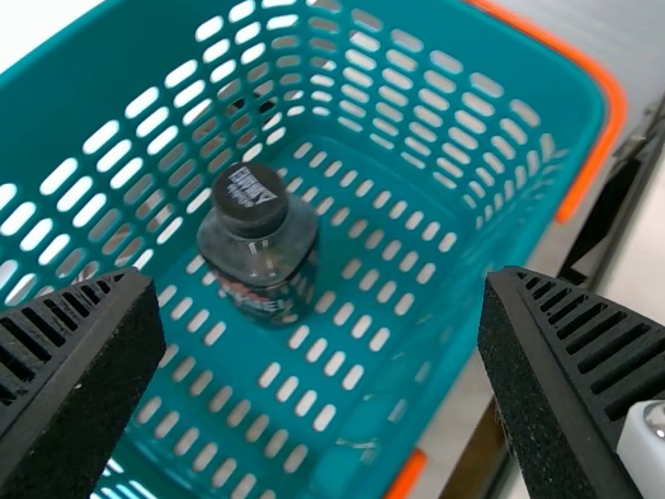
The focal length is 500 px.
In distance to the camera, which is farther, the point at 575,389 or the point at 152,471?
the point at 152,471

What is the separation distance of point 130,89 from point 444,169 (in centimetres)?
25.2

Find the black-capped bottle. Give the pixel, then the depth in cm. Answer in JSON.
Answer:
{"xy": [259, 259], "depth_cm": 28.7}

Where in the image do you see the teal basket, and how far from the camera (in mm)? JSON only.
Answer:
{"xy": [86, 79], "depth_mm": 282}

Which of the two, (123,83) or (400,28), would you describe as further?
(400,28)

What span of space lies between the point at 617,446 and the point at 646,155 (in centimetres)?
37.8

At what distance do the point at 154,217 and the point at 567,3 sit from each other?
541 mm

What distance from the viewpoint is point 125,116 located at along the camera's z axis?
1.030ft

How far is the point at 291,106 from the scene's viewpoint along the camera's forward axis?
17.64 inches

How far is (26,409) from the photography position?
7.6cm

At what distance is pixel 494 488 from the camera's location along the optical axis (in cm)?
25.2

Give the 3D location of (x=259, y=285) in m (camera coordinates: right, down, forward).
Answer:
(-0.043, 0.021, 0.294)

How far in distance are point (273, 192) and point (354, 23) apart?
0.596ft

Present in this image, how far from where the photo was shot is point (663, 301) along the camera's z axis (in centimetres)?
27.4

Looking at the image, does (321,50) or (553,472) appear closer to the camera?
(553,472)

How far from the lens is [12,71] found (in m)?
0.251

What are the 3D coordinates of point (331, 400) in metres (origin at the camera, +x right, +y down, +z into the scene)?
(0.000, 0.116, 0.385)

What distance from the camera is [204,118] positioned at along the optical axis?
0.374 meters

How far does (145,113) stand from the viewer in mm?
327
